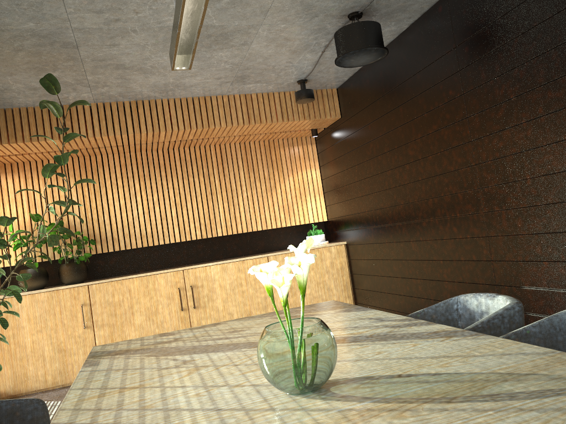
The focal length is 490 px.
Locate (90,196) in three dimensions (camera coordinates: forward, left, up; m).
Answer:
(7.10, 2.79, 0.22)

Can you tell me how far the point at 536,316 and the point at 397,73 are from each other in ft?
9.67

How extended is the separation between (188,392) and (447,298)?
381 cm

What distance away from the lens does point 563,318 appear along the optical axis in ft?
7.98

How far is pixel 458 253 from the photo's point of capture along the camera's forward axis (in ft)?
15.9

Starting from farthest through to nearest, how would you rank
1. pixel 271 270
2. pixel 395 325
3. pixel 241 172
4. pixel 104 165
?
pixel 241 172
pixel 104 165
pixel 395 325
pixel 271 270

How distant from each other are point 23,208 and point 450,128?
5.86m

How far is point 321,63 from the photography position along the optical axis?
5946mm

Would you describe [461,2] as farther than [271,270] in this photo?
Yes

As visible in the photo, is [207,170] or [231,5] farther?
[207,170]

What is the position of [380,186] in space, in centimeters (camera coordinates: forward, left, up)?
(623, -123, 32)

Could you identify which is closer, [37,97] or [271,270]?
[271,270]

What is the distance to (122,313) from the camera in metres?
6.51

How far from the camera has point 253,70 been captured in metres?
5.82

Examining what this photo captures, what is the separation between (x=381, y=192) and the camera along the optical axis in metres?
6.22

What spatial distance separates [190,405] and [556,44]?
134 inches

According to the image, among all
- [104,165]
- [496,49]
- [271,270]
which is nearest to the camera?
[271,270]

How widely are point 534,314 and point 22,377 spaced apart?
5848 mm

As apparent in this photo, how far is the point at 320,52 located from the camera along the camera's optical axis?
18.2 ft

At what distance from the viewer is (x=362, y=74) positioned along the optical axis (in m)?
6.28

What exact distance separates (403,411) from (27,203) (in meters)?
6.73

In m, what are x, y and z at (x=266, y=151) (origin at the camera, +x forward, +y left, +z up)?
(7.90, 0.27, 0.98)

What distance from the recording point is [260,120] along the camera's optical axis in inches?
267
